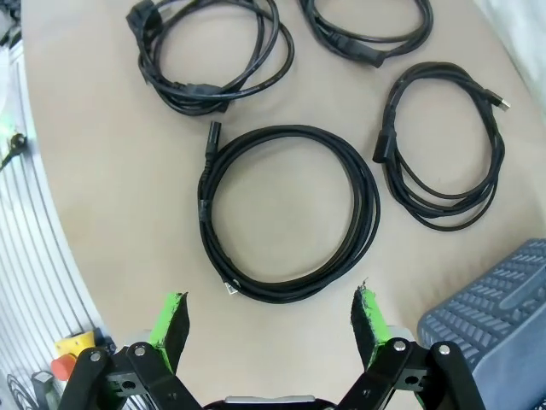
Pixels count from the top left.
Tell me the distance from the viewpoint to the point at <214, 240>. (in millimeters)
about 280 mm

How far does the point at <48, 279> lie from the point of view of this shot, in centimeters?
about 44.4 cm

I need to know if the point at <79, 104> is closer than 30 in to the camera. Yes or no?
yes

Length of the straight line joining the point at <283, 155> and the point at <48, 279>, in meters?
about 0.479 m

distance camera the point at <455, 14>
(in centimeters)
about 28.6 cm

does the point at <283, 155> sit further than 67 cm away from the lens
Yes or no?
no

